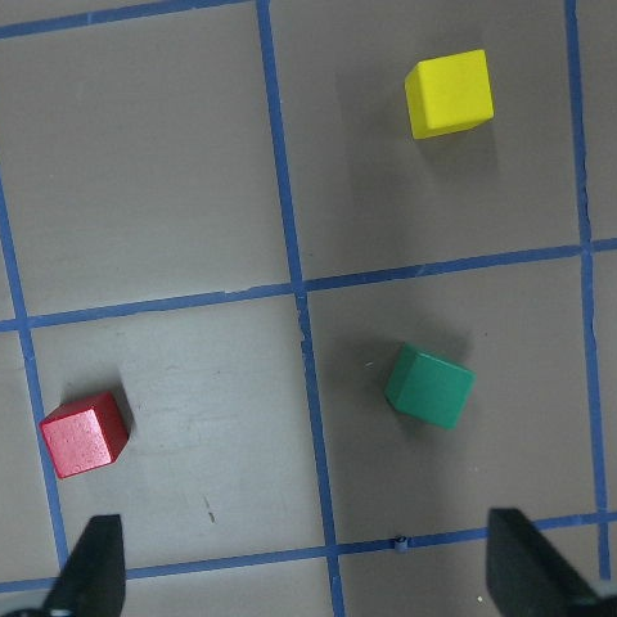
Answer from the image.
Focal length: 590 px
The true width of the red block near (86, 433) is 62 mm.
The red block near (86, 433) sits 478 mm from the camera.
